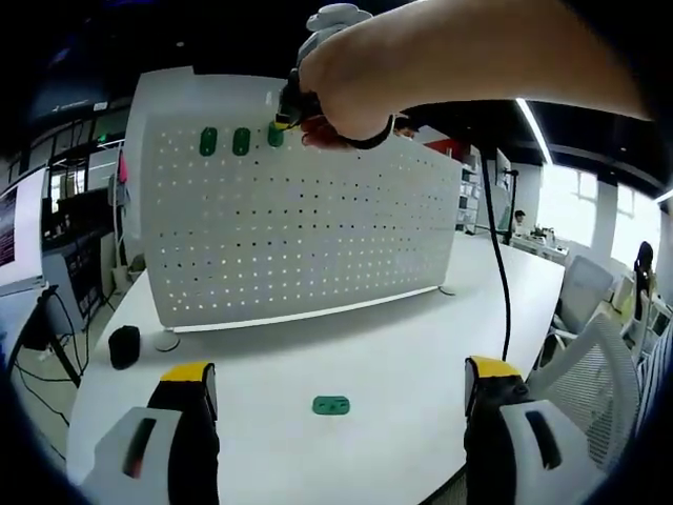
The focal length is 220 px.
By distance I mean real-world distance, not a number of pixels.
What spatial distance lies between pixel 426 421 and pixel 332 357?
0.569 ft

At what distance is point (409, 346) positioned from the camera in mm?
357

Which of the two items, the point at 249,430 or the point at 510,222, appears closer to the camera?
the point at 249,430

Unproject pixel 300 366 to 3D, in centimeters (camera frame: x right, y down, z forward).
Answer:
(-5.6, 15.7, 29.7)

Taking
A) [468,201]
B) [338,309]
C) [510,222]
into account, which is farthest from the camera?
[468,201]

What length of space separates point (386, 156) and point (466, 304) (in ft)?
1.39

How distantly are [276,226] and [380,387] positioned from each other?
289 millimetres

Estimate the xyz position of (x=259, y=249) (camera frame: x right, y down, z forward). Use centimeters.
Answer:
(-12.8, -1.6, 34.5)

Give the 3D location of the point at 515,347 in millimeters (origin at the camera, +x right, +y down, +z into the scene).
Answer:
(367, 182, 324)

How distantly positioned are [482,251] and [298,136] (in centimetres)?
128.2

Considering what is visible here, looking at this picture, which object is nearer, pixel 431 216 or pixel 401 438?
pixel 401 438

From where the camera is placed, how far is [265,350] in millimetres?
320

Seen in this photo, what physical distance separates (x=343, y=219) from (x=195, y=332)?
0.34 meters

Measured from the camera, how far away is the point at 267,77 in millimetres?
2082

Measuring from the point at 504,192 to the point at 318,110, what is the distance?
2.27 m

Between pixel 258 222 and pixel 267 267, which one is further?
pixel 267 267

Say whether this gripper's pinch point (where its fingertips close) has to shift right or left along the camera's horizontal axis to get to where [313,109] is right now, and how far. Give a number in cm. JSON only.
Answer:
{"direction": "left", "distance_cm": 2.3}

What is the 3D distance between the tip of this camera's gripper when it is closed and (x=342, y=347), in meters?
0.24

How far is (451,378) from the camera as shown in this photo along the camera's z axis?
27.7 cm

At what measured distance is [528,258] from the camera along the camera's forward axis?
1160 millimetres

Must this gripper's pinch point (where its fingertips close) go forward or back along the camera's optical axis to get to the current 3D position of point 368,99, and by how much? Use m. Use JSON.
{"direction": "back", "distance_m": 0.021}

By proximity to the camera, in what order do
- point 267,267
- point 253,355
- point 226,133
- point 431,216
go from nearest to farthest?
1. point 226,133
2. point 253,355
3. point 267,267
4. point 431,216

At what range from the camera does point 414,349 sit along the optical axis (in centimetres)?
34.8

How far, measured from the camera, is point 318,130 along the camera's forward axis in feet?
0.63

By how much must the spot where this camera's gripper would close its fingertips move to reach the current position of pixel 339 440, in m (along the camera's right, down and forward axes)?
(0.003, 0.148, 0.061)

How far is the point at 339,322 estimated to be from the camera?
1.374 feet

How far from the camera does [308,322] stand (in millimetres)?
411
